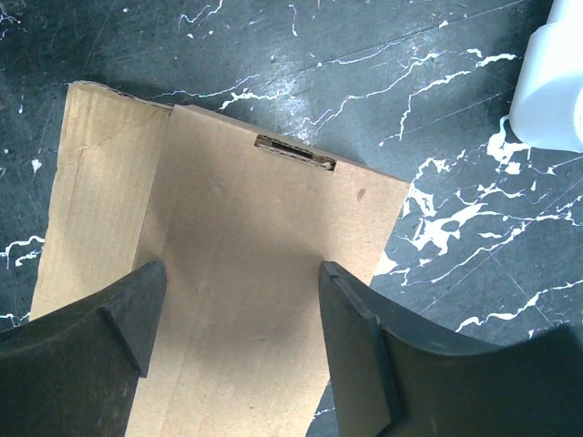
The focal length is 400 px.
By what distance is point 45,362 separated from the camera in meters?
0.062

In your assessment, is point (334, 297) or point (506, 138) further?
point (506, 138)

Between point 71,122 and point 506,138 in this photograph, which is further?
point 506,138

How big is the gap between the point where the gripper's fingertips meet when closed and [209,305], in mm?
20

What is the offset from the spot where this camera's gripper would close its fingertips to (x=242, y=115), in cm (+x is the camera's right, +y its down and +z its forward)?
(-0.3, -6.8, 3.7)

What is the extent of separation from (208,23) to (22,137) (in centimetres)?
10.1

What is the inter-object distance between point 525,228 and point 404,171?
7.5 cm

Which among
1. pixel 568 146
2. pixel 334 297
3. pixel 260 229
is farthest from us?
pixel 568 146

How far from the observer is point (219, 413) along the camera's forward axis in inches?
6.50

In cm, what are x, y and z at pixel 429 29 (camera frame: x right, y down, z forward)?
(6.3, -8.6, 18.6)

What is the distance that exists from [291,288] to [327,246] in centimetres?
2.1

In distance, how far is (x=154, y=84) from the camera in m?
0.176

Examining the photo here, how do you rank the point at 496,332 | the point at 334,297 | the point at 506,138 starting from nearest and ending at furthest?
1. the point at 334,297
2. the point at 506,138
3. the point at 496,332

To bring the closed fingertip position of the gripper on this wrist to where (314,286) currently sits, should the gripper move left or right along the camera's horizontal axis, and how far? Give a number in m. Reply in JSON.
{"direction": "right", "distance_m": 0.029}

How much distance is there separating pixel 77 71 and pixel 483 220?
21.1 cm

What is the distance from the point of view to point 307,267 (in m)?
0.152

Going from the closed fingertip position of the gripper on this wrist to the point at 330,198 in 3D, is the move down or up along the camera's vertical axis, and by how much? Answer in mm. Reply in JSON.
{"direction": "up", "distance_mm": 27}

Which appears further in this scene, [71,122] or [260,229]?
[71,122]

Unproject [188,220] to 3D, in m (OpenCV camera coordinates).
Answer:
(-0.038, 0.001, 0.142)

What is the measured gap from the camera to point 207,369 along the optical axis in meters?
0.159

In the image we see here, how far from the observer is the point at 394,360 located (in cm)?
7.1

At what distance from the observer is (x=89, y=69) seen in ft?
0.560

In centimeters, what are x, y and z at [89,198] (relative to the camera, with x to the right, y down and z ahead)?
(-9.8, -1.0, 18.4)

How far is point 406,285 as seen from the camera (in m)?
0.218

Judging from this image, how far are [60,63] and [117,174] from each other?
5.5cm

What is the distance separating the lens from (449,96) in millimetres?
195

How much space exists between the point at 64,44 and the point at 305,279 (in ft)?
0.481
